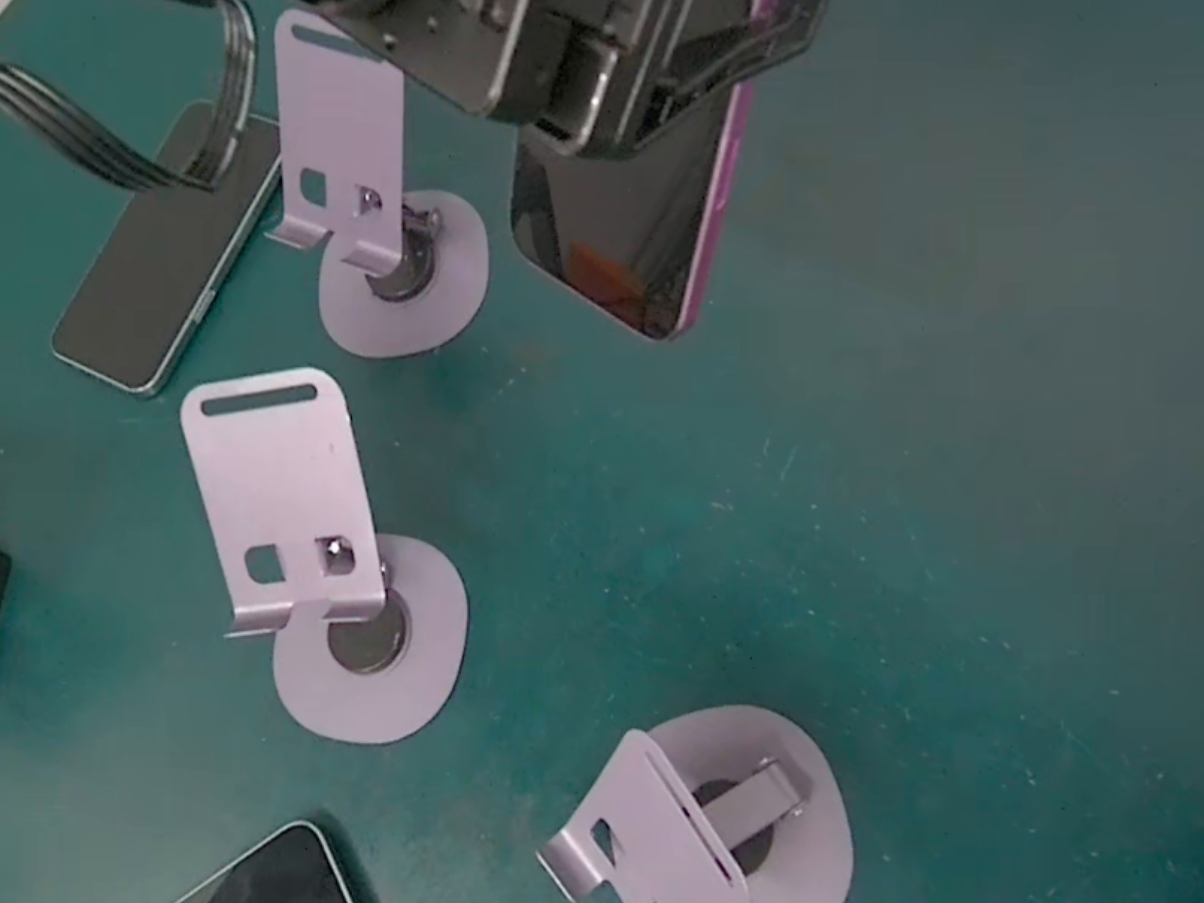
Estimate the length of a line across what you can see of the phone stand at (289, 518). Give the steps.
Physical size ≈ 15.1 cm
Edge pixels: (203, 385), (423, 725)
Size in pixels = √((423 − 203)² + (725 − 385)²) = 405 px
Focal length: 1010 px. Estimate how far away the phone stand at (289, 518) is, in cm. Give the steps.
Depth = focal length × physical size / size in pixels = 1010 × 15.1 / 405 = 37.7 cm
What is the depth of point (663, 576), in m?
0.398
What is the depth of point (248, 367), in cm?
47.7
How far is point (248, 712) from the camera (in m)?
0.421
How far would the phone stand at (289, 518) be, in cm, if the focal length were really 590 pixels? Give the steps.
Depth = focal length × physical size / size in pixels = 590 × 15.1 / 405 = 22.0 cm
